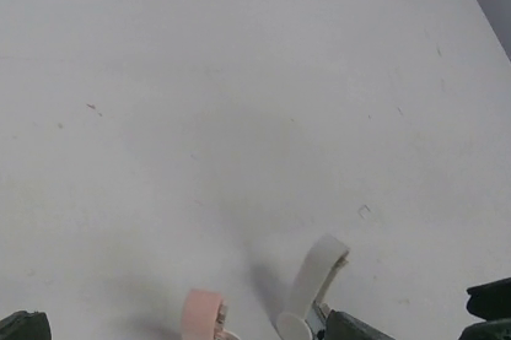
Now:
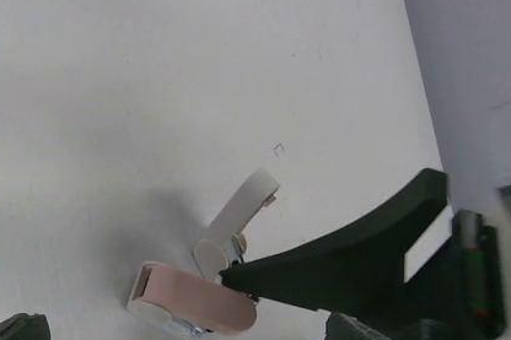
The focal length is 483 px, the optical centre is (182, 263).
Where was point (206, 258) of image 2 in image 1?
[290, 331]
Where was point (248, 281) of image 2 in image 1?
out of view
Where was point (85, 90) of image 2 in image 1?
[153, 188]
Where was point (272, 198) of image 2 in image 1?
[343, 262]
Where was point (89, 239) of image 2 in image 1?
[165, 324]
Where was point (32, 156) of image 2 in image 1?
[107, 254]
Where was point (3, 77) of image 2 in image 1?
[78, 190]
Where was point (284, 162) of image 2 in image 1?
[371, 223]
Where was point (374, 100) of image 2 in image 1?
[473, 143]
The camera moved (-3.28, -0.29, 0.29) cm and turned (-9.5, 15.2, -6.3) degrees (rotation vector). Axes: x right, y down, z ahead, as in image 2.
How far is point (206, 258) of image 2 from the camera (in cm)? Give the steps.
Match in image 1: (290, 331)
Lens distortion: small
Corrected for the turn = (290, 331) rotated by (9.5, -15.2, 6.3) degrees = (156, 254)
Shift in x = 156 - 206 = -50 px
Pixels from centre = 156 - 182 = -26 px
Depth = (focal length * move right - pixels from centre * move ahead) / shift = (483 * (-3.28) - (-26) * 0.29) / (-50) = (-1584.24 - (-7.54)) / (-50) = -1576.7 / (-50) = 31.5 cm
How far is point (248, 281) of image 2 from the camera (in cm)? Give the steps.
Match in image 1: out of view, so can't triangulate
Depth: about 26.9 cm
